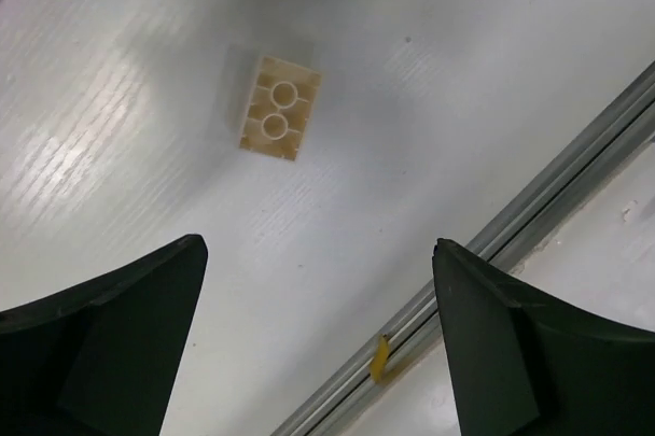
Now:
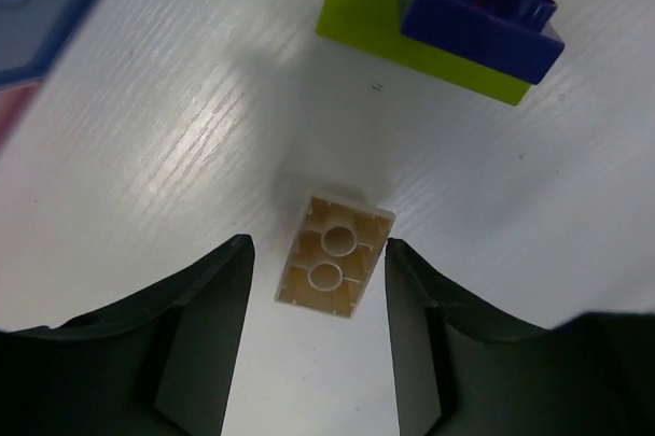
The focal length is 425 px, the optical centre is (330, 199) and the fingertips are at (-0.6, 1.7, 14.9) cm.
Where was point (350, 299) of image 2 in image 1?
[295, 146]
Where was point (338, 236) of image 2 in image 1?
[283, 92]
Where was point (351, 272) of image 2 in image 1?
[294, 124]
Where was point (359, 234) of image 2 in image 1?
[298, 90]
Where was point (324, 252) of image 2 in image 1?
[273, 105]
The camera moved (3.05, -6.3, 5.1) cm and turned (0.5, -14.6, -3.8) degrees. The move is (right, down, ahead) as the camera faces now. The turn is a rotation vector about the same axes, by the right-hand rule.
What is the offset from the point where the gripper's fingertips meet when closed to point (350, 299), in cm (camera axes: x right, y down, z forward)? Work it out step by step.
Same point in image 1: (295, 146)
Lens distortion: small
Corrected for the turn = (295, 146) rotated by (-0.5, 14.6, 3.8) degrees = (408, 151)
Disparity in y = 151 - 299 = -148 px
Pixels from centre = 151 - 199 = -48 px
Depth = (focal length · move down - pixels from centre · move ahead) / disparity = (425 · (-6.3) - (-48) · 5.1) / (-148) = (-2677.5 - (-244.8)) / (-148) = -2432.7 / (-148) = 16.4 cm
Right of the camera = (x - centre x) · depth / focal length = (350 - 330) · 16.4 / 425 = 0.8 cm
Down from the camera = (y - centre y) · depth / focal length = (299 - 199) · 16.4 / 425 = 3.9 cm
From the fingertips = (right, down, depth) - fingertips = (0.8, 3.9, 16.4) - (-0.6, 1.7, 14.9) = (1.4, 2.2, 1.5) cm
Is that point where the fingertips would close? no
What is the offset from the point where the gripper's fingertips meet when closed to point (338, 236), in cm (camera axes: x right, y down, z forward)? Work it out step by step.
Same point in image 1: (283, 92)
Lens distortion: small
Corrected for the turn = (283, 92) rotated by (-0.5, 14.6, 3.8) degrees = (399, 96)
Disparity in y = 96 - 236 = -140 px
Pixels from centre = 96 - 199 = -103 px
Depth = (focal length · move down - pixels from centre · move ahead) / disparity = (425 · (-6.3) - (-103) · 5.1) / (-140) = (-2677.5 - (-525.3)) / (-140) = -2152.2 / (-140) = 15.4 cm
Right of the camera = (x - centre x) · depth / focal length = (338 - 330) · 15.4 / 425 = 0.3 cm
Down from the camera = (y - centre y) · depth / focal length = (236 - 199) · 15.4 / 425 = 1.3 cm
From the fingertips = (right, down, depth) - fingertips = (0.3, 1.3, 15.4) - (-0.6, 1.7, 14.9) = (0.9, -0.4, 0.5) cm
Is that point where the fingertips would close? maybe
